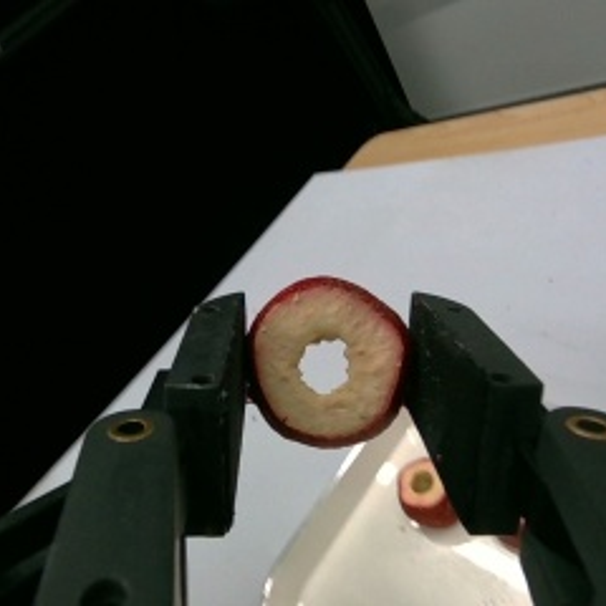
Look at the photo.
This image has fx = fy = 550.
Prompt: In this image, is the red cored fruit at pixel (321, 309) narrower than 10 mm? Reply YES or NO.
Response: NO

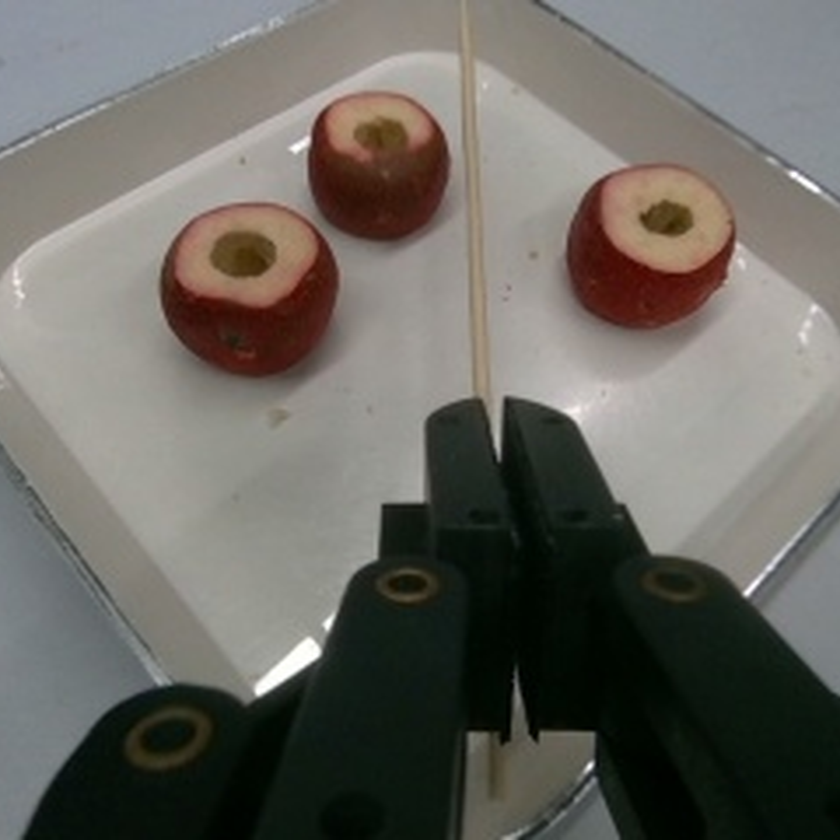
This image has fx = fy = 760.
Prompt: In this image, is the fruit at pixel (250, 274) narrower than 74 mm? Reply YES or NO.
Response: YES

